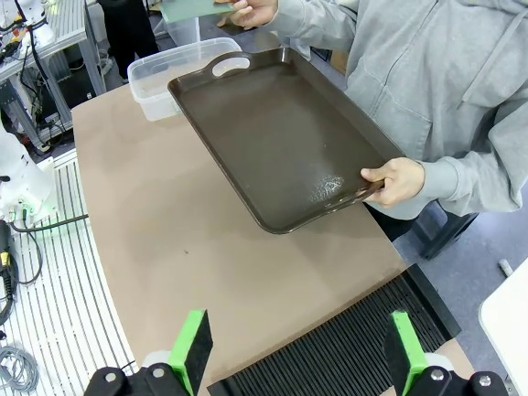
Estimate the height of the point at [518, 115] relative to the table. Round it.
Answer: 36 cm.
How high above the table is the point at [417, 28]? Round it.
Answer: 38 cm.
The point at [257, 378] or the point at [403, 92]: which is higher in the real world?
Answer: The point at [403, 92].
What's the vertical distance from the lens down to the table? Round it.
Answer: 64 cm.
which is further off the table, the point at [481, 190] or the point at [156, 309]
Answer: The point at [481, 190].
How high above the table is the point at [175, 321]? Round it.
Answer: 0 cm.
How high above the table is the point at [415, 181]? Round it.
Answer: 23 cm.
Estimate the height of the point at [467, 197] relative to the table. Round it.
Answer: 21 cm.
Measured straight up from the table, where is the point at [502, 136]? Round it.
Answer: 31 cm.
